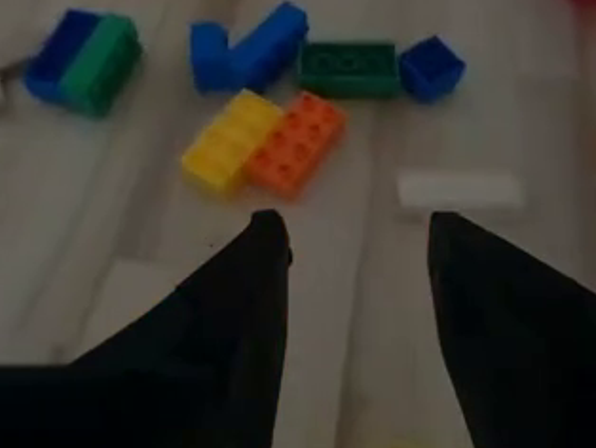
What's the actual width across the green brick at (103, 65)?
Around 33 millimetres across.
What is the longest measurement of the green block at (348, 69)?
64 millimetres end to end.
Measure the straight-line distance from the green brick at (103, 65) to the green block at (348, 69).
I'd say 153 millimetres.
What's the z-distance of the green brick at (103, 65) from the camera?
Close to 381 millimetres.
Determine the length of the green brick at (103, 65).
I'd say 67 millimetres.
